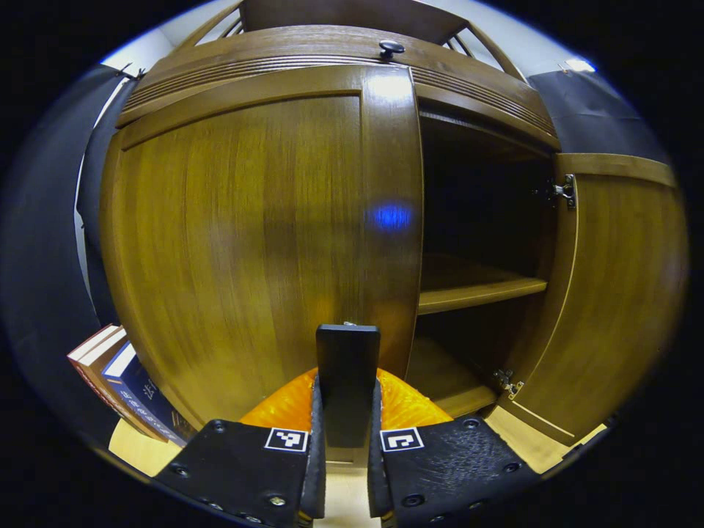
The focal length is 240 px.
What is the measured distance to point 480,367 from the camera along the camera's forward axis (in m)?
0.374

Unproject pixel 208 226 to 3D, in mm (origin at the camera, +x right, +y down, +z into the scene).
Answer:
(-87, -26, 122)

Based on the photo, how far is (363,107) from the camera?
0.107 metres

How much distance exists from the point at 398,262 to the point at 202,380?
0.657 feet

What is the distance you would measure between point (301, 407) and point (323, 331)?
44 mm

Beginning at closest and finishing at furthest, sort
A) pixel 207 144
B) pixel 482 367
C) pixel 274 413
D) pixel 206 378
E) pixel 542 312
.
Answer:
pixel 274 413 → pixel 207 144 → pixel 206 378 → pixel 542 312 → pixel 482 367

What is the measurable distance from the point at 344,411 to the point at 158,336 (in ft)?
0.541

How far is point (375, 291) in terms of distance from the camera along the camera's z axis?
0.135 metres

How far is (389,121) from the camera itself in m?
0.110

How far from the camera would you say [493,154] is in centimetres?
25.1

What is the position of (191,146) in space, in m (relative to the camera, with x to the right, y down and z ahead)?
(-0.102, -0.086, 0.105)

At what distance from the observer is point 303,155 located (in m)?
0.116

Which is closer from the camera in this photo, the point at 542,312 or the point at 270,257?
the point at 270,257

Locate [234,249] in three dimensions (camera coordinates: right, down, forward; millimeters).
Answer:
(-69, -10, 126)

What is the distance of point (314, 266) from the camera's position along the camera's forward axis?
13.2 centimetres

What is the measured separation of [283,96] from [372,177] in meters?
0.083

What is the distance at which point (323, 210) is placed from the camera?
12.4 cm

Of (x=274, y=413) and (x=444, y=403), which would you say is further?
(x=444, y=403)

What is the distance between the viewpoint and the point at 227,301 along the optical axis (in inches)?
5.29

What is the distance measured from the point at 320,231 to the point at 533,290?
277 millimetres

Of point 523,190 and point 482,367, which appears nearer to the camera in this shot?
point 523,190

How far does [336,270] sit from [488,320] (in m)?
0.374

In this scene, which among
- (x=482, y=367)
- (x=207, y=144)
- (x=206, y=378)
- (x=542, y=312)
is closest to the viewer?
(x=207, y=144)
